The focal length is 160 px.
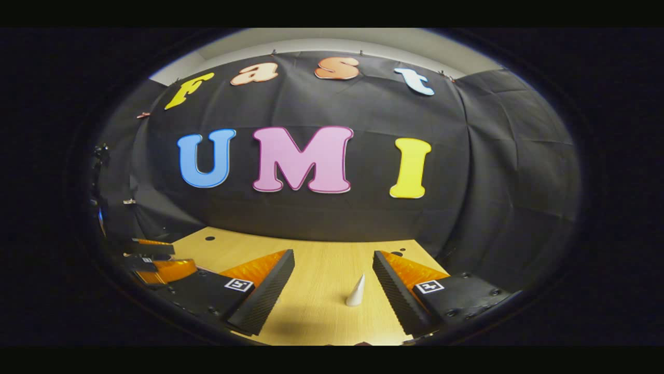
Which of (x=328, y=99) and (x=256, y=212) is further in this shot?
(x=256, y=212)

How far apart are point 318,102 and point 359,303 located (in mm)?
756

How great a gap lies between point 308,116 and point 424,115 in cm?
50.8

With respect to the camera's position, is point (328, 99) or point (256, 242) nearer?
point (328, 99)

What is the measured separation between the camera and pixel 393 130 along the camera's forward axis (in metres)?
0.531

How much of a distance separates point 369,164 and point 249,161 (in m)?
0.476

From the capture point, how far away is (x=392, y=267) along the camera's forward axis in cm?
10.8

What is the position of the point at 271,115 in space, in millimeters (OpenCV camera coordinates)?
(-239, -376, 492)

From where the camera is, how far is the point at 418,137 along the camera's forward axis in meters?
0.539

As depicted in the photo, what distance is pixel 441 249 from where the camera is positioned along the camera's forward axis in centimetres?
74.3

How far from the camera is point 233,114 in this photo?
1.521 feet

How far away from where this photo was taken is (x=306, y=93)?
469 millimetres

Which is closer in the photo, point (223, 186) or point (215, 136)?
point (215, 136)

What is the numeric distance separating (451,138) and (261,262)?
2.879ft

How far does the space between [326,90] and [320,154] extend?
0.314 meters

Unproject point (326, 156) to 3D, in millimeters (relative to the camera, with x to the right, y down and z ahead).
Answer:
(-21, -178, 558)

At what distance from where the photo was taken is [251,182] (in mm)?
581

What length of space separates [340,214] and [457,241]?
732 millimetres

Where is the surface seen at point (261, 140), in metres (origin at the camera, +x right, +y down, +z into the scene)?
(-0.273, -0.258, 0.519)

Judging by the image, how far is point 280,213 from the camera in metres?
0.634

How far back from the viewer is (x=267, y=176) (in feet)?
1.881
